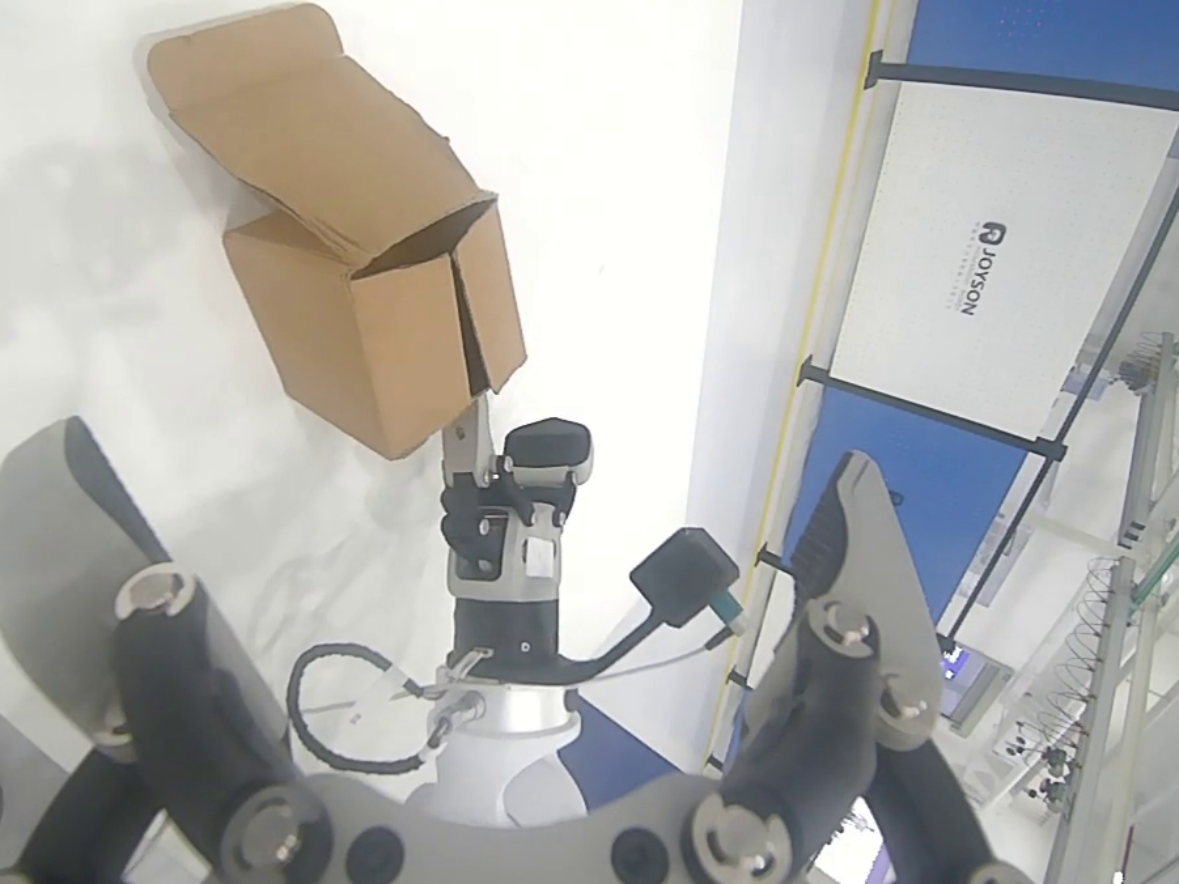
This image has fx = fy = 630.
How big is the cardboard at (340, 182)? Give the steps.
True span ≈ 16.6 cm
Edges: (265, 12), (447, 424)
Span in the image = sqrt((447 - 265)^2 + (424 - 12)^2) = 450 px
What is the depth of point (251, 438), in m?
0.291
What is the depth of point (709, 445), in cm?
278.7
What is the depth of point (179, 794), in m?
0.067
